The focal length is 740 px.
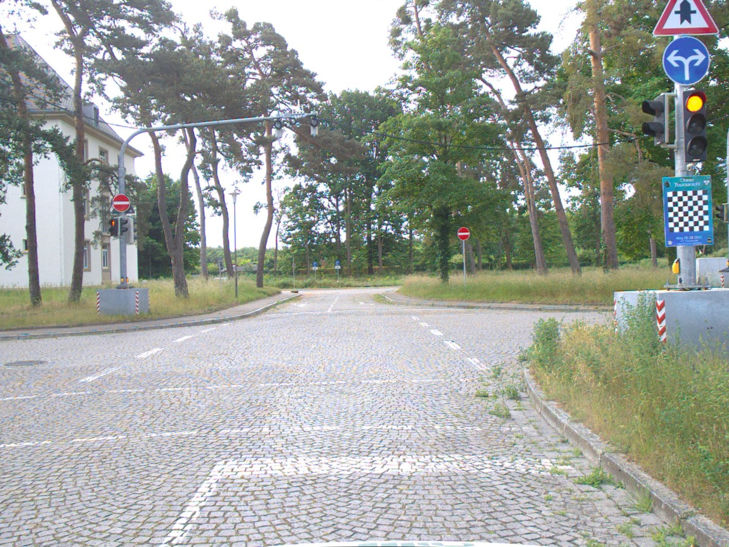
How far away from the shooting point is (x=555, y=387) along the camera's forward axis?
26.8 ft

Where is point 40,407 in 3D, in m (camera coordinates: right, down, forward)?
(-4.05, 1.59, 9.29)

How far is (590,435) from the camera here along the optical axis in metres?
6.47

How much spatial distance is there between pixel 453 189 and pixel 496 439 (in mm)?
30737

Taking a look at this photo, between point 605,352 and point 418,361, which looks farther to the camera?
point 418,361

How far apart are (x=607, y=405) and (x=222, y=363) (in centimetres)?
786

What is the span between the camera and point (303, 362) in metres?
12.5

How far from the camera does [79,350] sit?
1628 cm

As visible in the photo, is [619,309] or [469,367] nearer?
[619,309]

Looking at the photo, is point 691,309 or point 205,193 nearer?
point 691,309

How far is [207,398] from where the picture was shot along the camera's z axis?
30.5ft

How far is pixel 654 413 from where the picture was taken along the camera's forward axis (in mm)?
6000

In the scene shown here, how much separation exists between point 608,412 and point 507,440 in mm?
936

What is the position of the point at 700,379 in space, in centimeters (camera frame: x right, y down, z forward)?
(291, 87, 634)

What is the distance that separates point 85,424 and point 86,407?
1097 mm

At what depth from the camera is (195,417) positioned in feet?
25.9

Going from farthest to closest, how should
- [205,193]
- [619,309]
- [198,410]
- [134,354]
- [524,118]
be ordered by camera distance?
[205,193], [524,118], [134,354], [619,309], [198,410]

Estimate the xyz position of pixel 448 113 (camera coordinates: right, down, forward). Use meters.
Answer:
(4.68, -8.53, 41.11)

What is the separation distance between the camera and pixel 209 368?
40.6 feet

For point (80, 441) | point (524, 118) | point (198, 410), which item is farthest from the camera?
point (524, 118)

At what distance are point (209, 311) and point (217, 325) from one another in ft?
22.9

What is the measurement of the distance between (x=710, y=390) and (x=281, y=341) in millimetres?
11908

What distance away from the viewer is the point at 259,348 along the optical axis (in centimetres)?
1535
